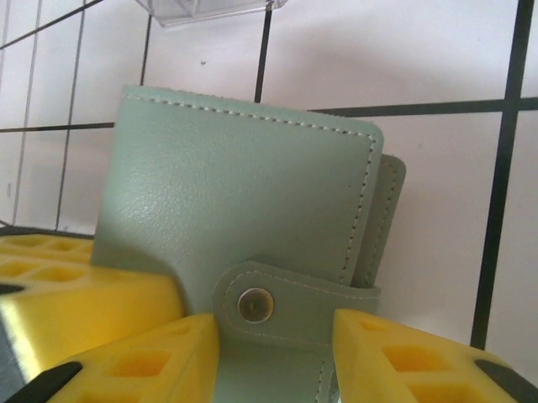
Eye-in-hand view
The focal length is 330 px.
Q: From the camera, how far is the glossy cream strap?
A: no glossy cream strap in view
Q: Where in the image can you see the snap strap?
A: <286, 302>
